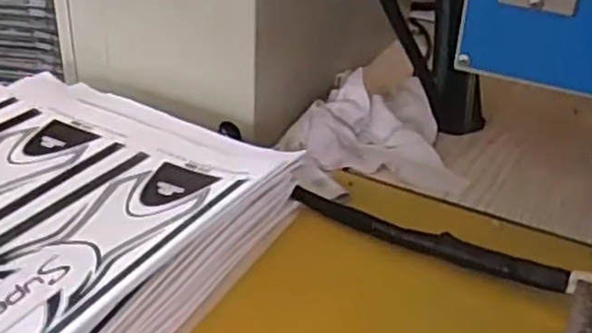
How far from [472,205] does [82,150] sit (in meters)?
0.311

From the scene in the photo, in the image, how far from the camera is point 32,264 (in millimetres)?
422

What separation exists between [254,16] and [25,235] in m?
0.233

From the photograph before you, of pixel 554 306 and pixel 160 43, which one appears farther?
pixel 160 43

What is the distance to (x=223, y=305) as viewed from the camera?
48.1cm

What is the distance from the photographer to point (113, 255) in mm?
428

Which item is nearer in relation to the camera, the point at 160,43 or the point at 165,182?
the point at 165,182

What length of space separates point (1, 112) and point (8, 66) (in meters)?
1.250

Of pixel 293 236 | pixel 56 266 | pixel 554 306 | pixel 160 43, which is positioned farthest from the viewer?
pixel 160 43

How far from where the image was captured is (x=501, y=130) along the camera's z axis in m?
0.695

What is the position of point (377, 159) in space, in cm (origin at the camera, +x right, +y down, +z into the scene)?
(7.1, -0.6, 63.0)

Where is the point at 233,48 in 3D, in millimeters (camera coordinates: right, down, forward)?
(-50, -95, 576)

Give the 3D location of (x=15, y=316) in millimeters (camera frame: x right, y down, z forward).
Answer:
(-149, 80, 385)

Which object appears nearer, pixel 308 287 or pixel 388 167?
pixel 308 287

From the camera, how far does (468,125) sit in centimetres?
69.5

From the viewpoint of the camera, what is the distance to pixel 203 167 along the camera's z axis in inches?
20.22

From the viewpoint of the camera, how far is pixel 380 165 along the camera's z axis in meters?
0.625

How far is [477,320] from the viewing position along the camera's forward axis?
0.466m

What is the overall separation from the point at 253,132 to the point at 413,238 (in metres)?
0.164

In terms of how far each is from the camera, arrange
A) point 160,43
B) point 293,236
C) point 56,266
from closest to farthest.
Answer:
point 56,266 < point 293,236 < point 160,43

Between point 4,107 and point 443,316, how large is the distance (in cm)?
37.5

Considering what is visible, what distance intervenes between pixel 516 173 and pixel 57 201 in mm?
383

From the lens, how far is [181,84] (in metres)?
0.622
